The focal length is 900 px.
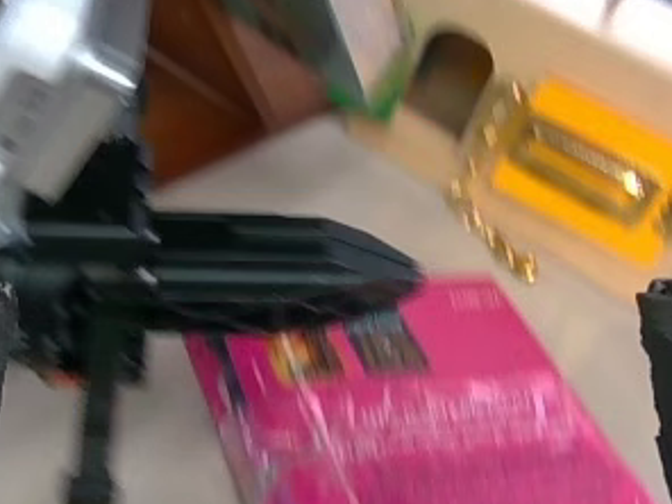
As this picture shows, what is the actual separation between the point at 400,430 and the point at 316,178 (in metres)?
0.181

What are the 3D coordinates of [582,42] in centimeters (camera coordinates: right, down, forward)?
(11.6, -10.0, 43.3)

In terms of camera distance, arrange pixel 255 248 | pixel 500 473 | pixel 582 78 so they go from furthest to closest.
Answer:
pixel 582 78, pixel 500 473, pixel 255 248

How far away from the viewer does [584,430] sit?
35.3 cm

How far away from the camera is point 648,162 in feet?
1.430

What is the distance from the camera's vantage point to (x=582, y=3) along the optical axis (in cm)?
45.6

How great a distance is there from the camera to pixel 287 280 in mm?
248

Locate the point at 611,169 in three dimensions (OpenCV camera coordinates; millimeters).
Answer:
(131, -40, 443)

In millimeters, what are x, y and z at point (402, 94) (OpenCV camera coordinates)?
(35, -85, 483)

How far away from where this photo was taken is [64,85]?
0.552 ft

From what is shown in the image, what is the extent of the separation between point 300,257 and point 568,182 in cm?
23.4

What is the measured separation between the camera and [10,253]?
0.207m

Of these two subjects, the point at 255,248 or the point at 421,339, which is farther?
the point at 421,339

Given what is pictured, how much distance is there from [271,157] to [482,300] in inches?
5.56

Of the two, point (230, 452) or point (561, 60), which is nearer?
point (230, 452)

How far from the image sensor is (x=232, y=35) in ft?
1.269

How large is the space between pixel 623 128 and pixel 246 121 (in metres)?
0.185

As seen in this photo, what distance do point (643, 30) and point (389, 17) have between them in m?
0.199

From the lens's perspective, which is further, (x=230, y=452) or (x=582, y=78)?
(x=582, y=78)

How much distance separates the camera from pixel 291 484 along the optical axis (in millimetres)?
285

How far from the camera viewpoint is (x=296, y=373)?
12.63 inches

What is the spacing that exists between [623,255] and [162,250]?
0.950 ft

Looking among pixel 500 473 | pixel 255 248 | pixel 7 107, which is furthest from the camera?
pixel 500 473
